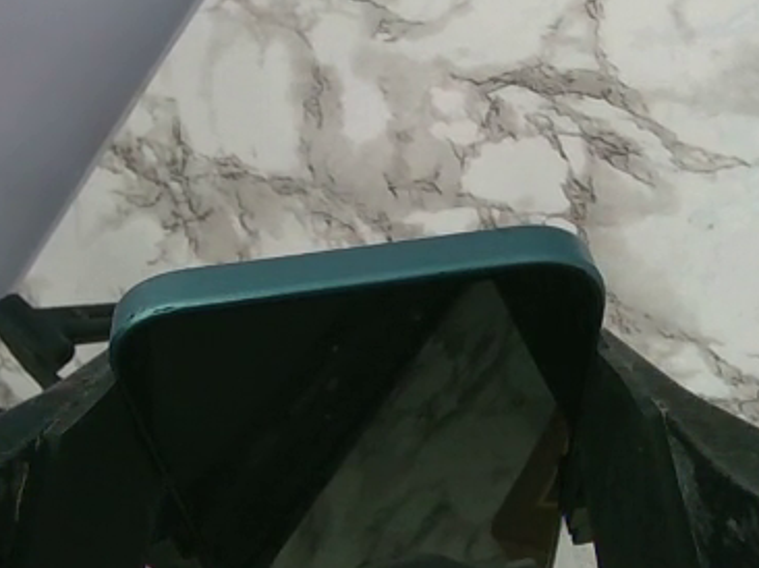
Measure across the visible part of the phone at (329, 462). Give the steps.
Real size: about 6.5 cm
Endpoints: (171, 483), (567, 431)
Size in pixels = sqrt((567 - 171)^2 + (483 - 431)^2) = 399 px
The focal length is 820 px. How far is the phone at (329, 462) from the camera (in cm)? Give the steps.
Distance from the camera = focal length * real size / size in pixels = 820 * 6.5 / 399 = 13.4 cm
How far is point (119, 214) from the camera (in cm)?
51.4
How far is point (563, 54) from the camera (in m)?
0.413
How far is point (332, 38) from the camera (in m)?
0.481
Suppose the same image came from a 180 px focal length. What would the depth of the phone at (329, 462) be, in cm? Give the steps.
Distance from the camera = focal length * real size / size in pixels = 180 * 6.5 / 399 = 2.9 cm
